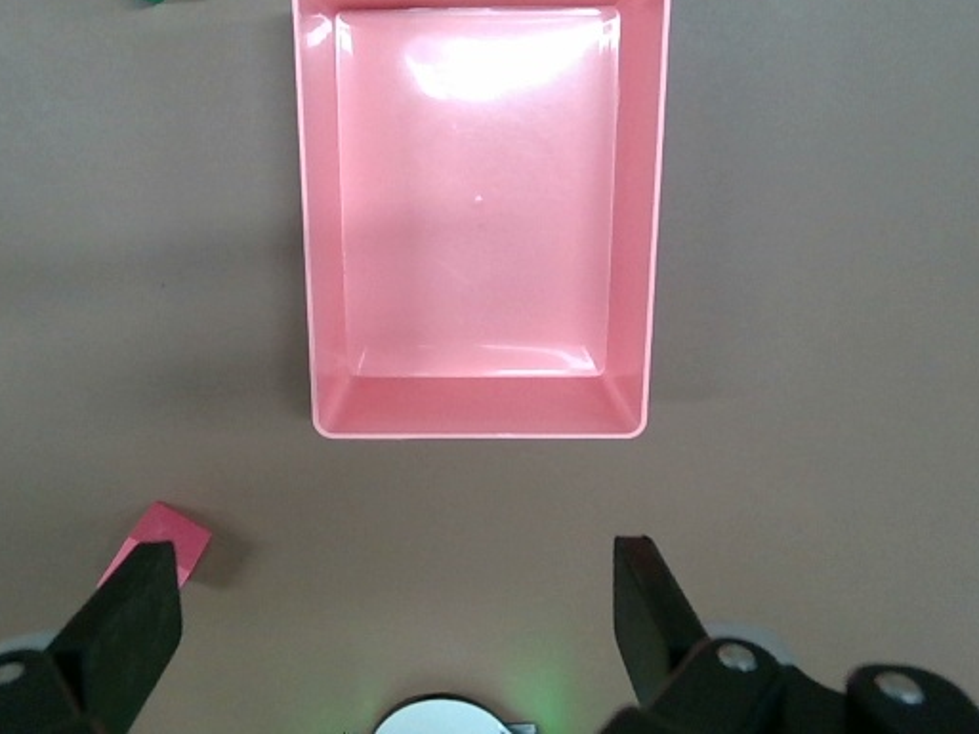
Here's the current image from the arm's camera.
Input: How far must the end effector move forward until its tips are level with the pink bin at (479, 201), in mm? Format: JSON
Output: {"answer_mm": 438}
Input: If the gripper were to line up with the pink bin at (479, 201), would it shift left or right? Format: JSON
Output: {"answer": "right"}
